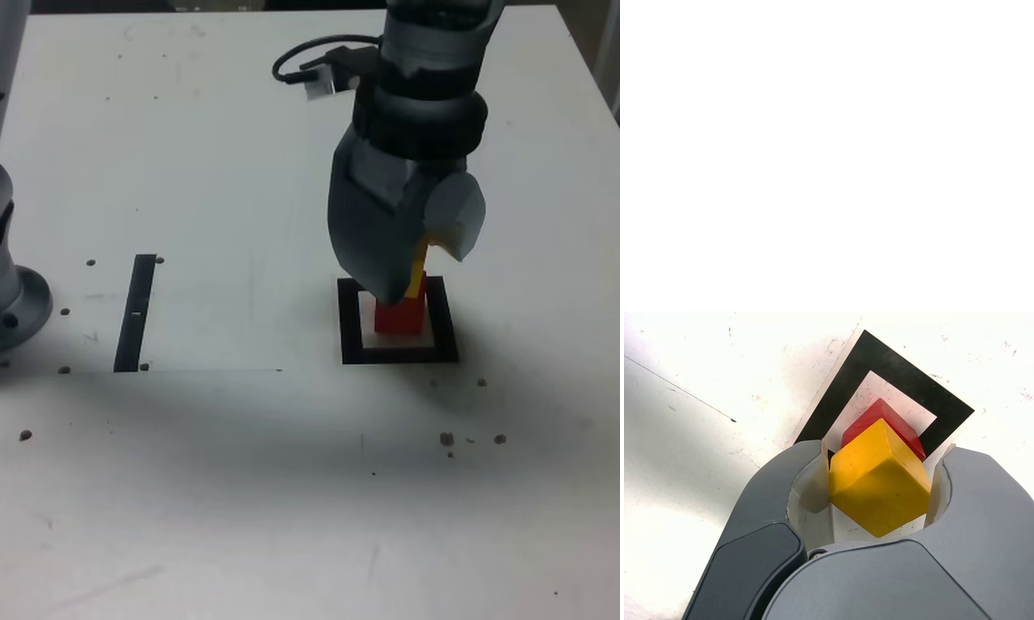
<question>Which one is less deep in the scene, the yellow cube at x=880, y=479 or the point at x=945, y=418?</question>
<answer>the yellow cube at x=880, y=479</answer>
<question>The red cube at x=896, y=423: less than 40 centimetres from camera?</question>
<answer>yes</answer>
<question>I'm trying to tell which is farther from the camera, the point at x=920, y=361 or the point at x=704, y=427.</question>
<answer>the point at x=704, y=427</answer>
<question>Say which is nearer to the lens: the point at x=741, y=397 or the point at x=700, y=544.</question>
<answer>the point at x=741, y=397</answer>
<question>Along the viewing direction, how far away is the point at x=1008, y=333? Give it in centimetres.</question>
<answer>15.2 centimetres</answer>
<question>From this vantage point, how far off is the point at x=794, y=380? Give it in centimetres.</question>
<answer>18.3 centimetres</answer>
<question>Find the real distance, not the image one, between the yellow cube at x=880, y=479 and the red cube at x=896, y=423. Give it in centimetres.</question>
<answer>6.6 centimetres</answer>
